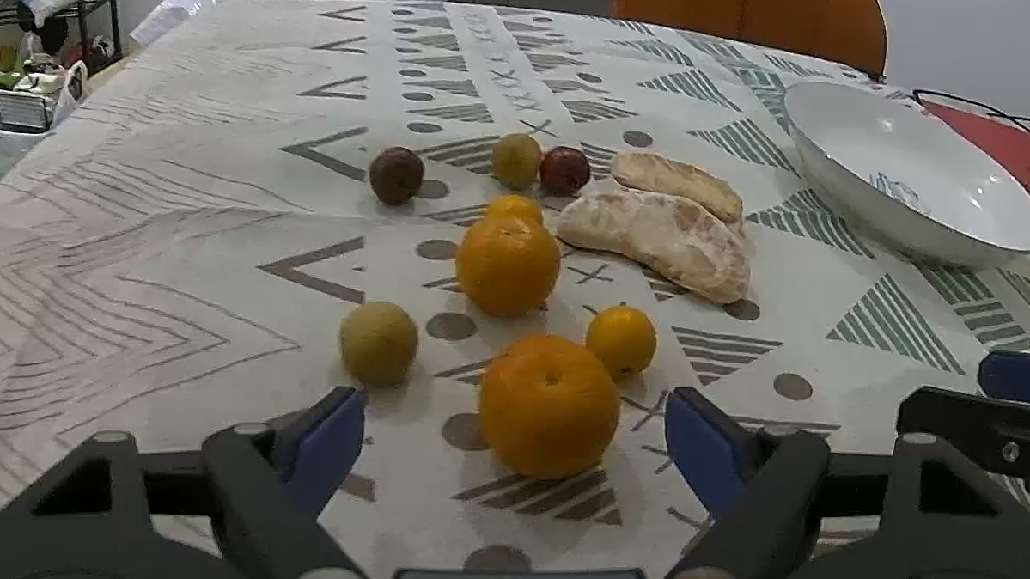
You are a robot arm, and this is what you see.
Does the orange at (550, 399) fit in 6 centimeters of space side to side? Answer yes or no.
yes
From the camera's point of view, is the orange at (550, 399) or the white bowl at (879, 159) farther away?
the white bowl
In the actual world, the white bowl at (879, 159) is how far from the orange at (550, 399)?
37.2 centimeters
